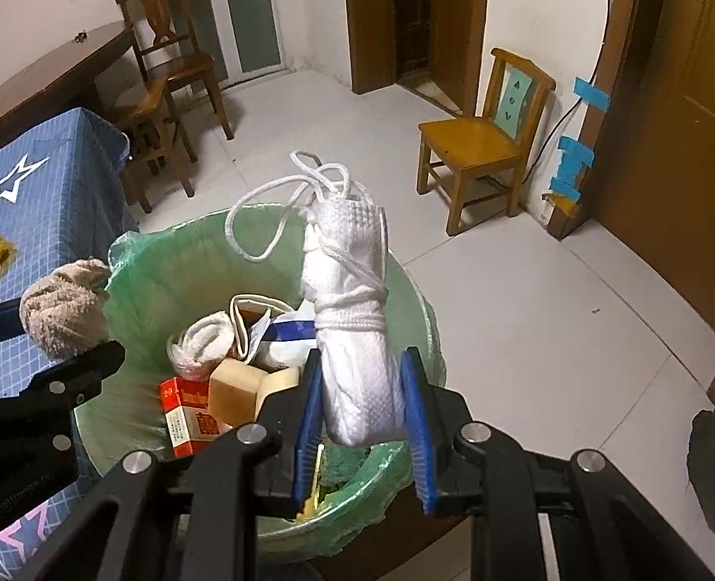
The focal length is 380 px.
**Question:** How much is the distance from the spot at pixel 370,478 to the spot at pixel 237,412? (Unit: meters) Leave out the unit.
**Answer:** 0.132

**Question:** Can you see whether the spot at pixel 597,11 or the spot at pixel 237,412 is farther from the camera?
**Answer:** spot at pixel 597,11

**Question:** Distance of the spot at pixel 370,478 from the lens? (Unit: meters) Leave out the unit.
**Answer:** 0.162

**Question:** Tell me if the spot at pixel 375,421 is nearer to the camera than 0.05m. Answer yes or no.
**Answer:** no

